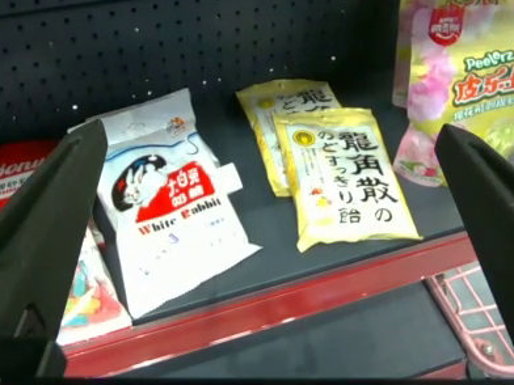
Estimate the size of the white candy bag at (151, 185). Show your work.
Real span ≈ 20.8 cm
Edge pixels: (118, 112), (197, 285)
Span in pixels = sqrt((197 - 118)^2 + (285 - 112)^2) = 190 px
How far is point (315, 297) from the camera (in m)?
0.44
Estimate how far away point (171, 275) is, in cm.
40.9
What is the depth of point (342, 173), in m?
0.48
